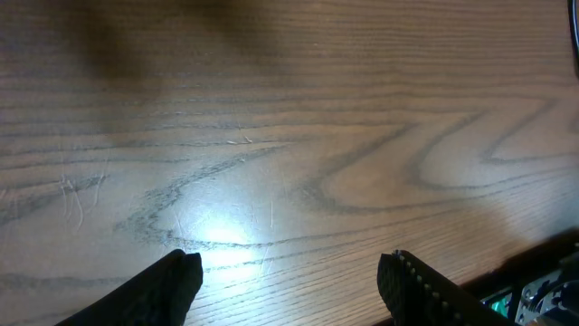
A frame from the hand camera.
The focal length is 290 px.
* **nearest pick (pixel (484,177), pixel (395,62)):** Pixel (395,62).
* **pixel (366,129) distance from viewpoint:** 22.0 centimeters.
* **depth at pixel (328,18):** 18.4 centimeters.
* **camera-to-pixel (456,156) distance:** 26.8 centimeters.
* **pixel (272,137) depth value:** 19.2 centimeters.
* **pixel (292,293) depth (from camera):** 23.8 centimeters.
